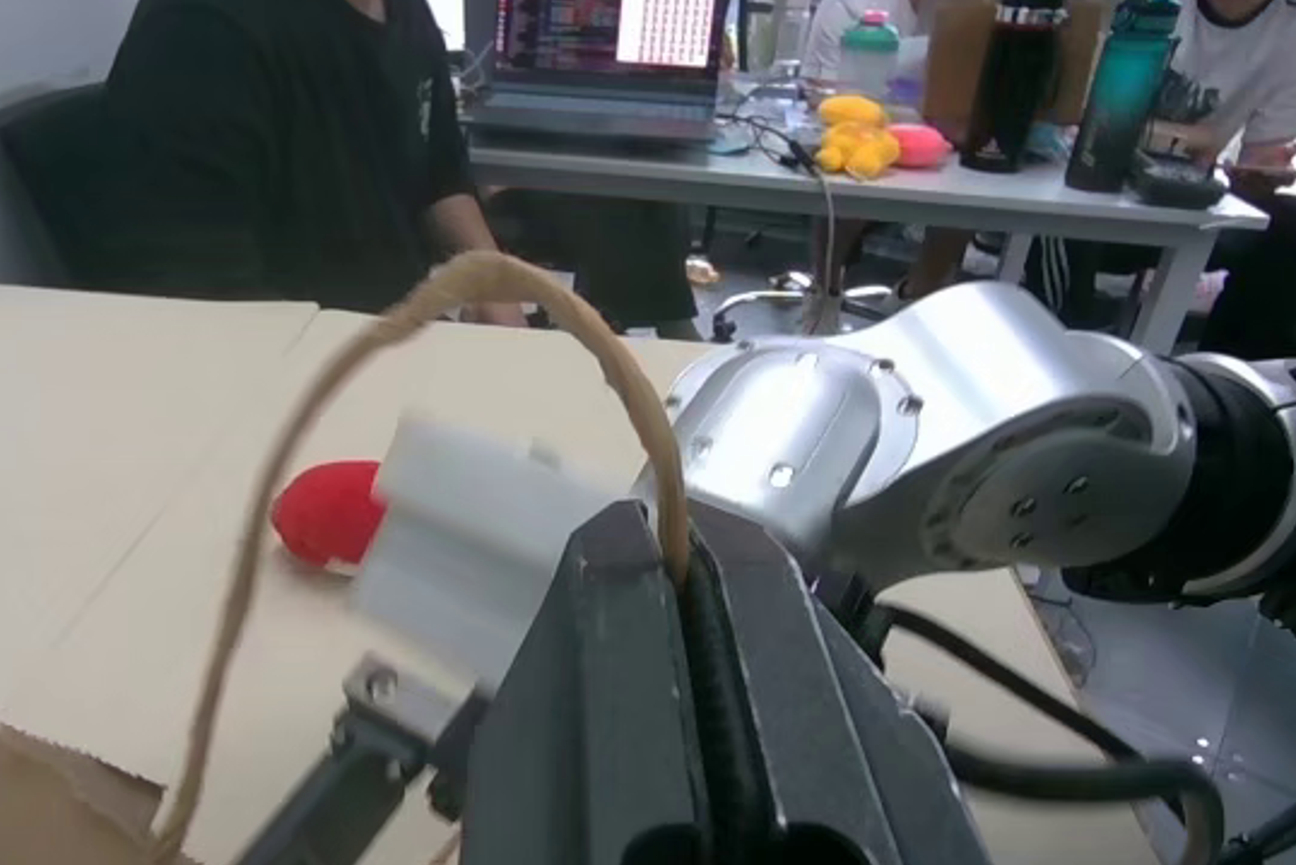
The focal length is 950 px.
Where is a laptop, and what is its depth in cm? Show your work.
Pixel: (608, 44)
Opposite edges: (496, 27), (720, 45)
Size in pixels = sqrt((720 - 496)**2 + (45 - 27)**2) = 225 px
Real size ~ 31.8 cm
Depth = focal length * real size / size in pixels = 950 * 31.8 / 225 = 134.3 cm
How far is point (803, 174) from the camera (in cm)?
116.5
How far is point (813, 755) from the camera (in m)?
0.06
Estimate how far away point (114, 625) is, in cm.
41.0
